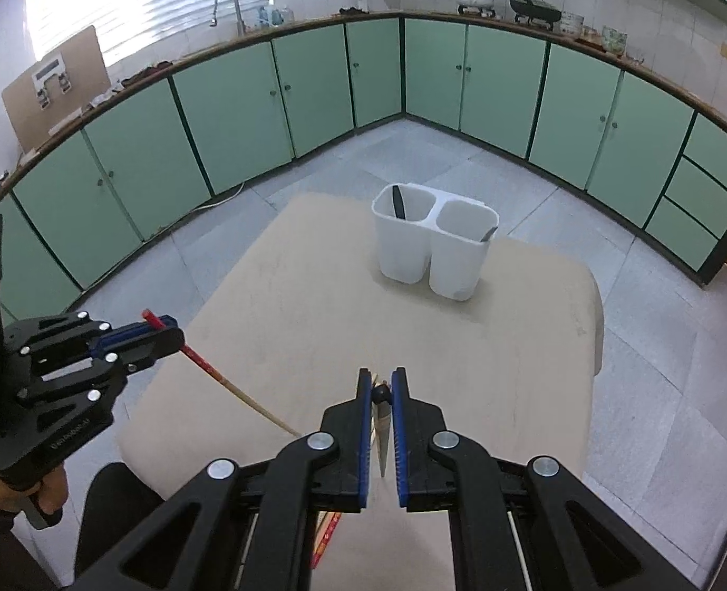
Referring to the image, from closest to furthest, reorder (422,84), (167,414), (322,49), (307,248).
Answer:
(167,414)
(307,248)
(322,49)
(422,84)

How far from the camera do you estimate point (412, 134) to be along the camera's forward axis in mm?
1834

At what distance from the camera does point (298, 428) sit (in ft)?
1.152

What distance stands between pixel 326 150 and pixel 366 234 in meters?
1.462

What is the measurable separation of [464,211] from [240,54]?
137.0 cm

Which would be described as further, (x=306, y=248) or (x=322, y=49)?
(x=322, y=49)

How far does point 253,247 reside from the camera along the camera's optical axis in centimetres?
54.7

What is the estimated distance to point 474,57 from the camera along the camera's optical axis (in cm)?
129.8

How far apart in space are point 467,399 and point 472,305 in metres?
0.139

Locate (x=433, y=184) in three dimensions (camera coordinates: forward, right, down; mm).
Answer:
(1472, 334, -533)

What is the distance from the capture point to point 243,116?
1.305 metres

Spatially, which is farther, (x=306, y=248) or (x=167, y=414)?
(x=306, y=248)

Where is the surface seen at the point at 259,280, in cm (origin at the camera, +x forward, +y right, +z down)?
(49.7, -16.6, -2.3)

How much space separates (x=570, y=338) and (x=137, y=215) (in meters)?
1.673

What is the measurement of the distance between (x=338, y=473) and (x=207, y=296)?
4.092ft

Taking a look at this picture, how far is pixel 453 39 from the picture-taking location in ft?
4.271

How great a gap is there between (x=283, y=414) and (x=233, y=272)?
0.266 meters

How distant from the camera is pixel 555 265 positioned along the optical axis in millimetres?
465

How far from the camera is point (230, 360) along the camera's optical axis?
415mm

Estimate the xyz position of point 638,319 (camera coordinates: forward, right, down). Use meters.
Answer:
(0.918, 1.062, 0.096)

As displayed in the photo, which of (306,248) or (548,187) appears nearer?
(306,248)

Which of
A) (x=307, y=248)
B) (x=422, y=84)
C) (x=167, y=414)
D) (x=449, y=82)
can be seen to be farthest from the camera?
(x=422, y=84)

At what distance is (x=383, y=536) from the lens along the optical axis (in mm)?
268
